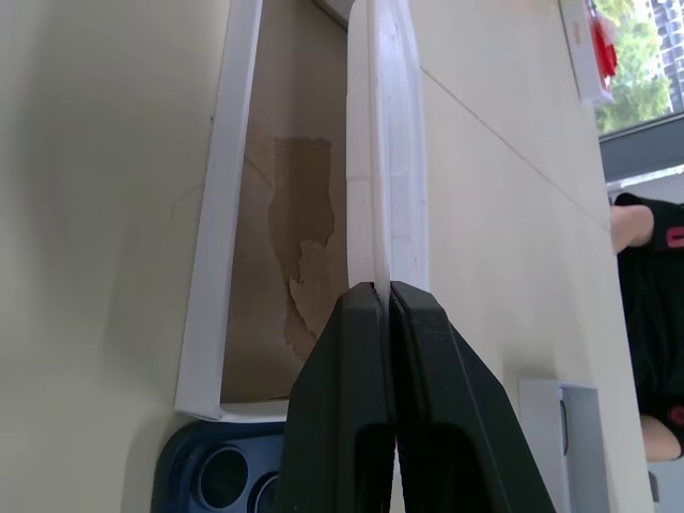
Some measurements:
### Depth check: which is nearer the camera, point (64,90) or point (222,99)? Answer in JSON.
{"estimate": "point (64,90)"}

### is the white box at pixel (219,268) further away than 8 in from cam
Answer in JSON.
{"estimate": false}

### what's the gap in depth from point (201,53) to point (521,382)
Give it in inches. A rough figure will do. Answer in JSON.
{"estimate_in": 5}

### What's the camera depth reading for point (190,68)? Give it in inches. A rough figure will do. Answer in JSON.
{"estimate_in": 5}

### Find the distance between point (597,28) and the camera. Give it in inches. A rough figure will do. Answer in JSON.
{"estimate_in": 19}

